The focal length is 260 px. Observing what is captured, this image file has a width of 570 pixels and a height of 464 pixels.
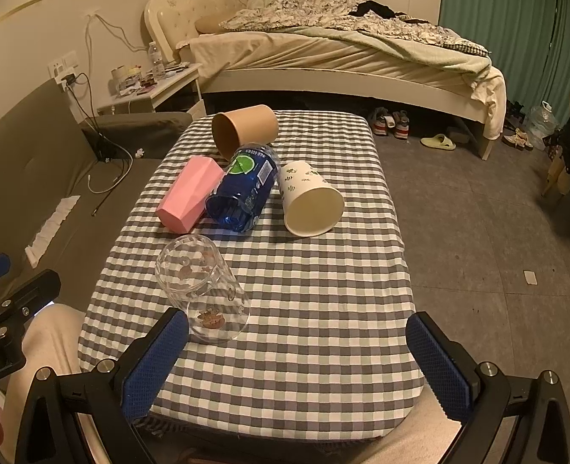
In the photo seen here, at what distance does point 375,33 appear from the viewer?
1002 mm

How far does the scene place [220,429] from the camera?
0.184 m

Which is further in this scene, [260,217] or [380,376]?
[260,217]

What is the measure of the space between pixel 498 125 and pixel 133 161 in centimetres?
184.7

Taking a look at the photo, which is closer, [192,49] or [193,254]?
[193,254]

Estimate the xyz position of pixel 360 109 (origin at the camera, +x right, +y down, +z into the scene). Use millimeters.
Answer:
(496, -820, 1556)

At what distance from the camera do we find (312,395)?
203 millimetres

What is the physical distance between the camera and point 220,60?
4.062ft

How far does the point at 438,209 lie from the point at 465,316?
20.19 inches

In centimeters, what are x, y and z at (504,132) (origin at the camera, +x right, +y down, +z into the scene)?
(183.4, -86.0, 150.5)

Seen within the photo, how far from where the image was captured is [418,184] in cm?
114.4

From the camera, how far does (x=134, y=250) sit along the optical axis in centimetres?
31.9

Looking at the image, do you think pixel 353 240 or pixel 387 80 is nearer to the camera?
pixel 353 240

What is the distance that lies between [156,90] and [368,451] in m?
1.289

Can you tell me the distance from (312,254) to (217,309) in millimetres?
136

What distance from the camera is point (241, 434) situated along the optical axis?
0.598 ft

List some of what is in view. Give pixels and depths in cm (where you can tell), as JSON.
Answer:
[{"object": "clear glass cup", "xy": [200, 285]}, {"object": "checked table", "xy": [320, 333], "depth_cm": 24.2}, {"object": "blue cut bottle cup", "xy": [243, 188], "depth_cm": 29.3}, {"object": "white leaf-print cup", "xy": [308, 201], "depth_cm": 28.2}, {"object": "brown cup", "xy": [243, 127], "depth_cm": 37.4}, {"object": "pink faceted cup", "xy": [190, 195], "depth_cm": 31.1}]

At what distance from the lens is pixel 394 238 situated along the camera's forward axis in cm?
30.8
